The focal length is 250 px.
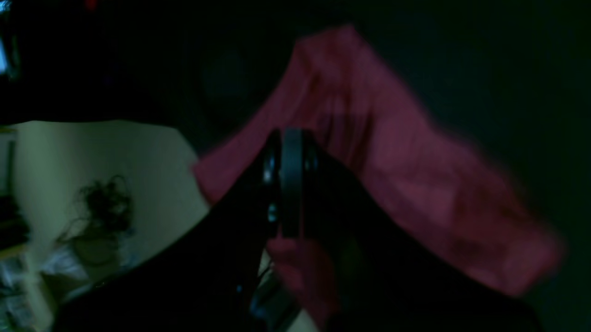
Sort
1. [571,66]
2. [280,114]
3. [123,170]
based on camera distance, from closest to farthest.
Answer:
1. [571,66]
2. [280,114]
3. [123,170]

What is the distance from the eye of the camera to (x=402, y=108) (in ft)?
0.562

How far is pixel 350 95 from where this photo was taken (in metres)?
0.186

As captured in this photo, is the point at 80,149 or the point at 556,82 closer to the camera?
the point at 556,82

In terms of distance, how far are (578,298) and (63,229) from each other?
3.708 meters

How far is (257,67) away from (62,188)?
3307 mm

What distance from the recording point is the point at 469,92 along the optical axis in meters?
0.152

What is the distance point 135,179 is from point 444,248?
217.4cm

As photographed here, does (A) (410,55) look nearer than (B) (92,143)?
Yes

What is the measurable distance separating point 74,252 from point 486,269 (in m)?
2.885

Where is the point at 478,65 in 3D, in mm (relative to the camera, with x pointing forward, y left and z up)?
(148, -107, 60)

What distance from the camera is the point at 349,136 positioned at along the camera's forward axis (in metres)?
0.190

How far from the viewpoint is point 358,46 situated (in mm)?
178

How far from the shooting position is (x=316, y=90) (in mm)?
198

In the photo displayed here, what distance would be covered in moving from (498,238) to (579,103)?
0.284 ft

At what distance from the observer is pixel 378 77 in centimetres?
17.5

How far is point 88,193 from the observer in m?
2.292

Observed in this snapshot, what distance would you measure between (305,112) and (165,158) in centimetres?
172.2

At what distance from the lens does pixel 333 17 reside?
0.603ft

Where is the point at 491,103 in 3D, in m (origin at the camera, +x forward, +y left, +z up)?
(0.148, -0.115, 0.037)

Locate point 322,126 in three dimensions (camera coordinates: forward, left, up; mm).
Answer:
(198, -20, 32)

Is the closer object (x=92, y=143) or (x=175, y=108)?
(x=175, y=108)

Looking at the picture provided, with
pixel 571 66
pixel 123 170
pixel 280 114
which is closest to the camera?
pixel 571 66
